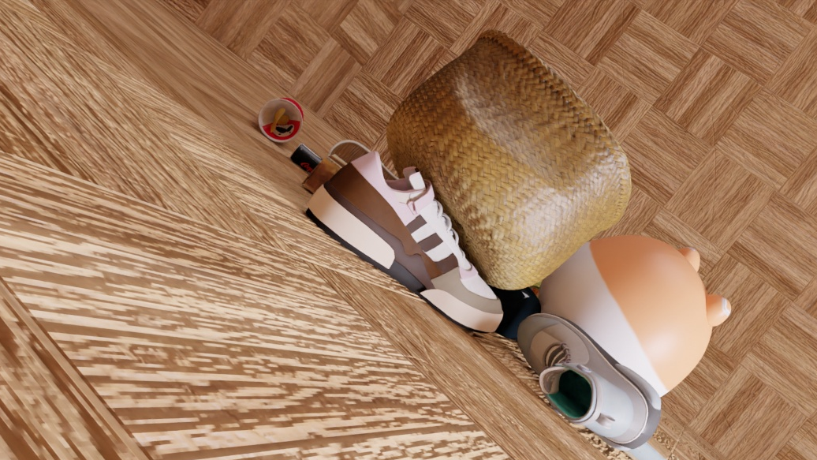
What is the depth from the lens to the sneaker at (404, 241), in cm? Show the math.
Edges: (316, 190), (502, 318)
Real size across the view ≈ 27.4 cm
Apparent size = √((502 − 316)² + (318 − 190)²) = 226 px
Focal length ≈ 720 px
Depth = focal length × real size ÷ apparent size = 720 × 27.4 ÷ 226 = 87.3 cm
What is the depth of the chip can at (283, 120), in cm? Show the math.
Edges: (257, 119), (303, 119)
Real size across the view ≈ 8.1 cm
Apparent size = 303 − 257 = 46 px
Depth = focal length × real size ÷ apparent size = 720 × 8.1 ÷ 46 = 126.8 cm
